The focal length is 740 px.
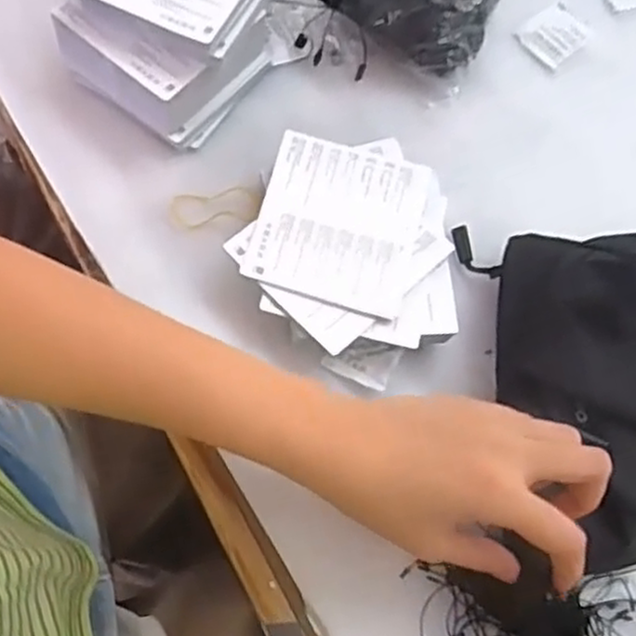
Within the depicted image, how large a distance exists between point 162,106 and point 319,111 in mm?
108

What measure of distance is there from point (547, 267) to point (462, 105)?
148 millimetres

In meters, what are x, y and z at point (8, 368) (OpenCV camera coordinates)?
(-0.142, 0.023, 0.326)

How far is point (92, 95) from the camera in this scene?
0.487 meters

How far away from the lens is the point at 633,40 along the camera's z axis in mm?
553

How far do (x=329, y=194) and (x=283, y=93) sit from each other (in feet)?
0.340

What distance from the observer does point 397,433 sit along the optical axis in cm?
33.0

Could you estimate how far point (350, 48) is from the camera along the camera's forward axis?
0.509 metres

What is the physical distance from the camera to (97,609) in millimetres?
437

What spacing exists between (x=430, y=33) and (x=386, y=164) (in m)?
0.096

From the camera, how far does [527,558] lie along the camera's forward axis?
0.370 meters

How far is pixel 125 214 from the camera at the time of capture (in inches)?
18.27

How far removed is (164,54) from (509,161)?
22.9 centimetres

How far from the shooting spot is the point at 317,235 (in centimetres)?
43.5

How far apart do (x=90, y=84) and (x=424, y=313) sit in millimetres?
262

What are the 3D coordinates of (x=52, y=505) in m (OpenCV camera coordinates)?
(-0.168, 0.118, 0.444)

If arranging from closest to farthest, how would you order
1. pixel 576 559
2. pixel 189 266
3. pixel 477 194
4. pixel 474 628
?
pixel 576 559 < pixel 474 628 < pixel 189 266 < pixel 477 194

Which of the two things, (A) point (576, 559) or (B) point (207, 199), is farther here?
(B) point (207, 199)

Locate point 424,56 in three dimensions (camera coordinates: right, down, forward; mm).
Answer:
(66, -166, 503)

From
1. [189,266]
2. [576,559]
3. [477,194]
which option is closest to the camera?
[576,559]

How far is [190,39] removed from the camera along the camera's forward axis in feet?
1.442

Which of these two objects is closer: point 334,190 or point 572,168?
point 334,190

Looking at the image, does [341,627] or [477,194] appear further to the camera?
[477,194]
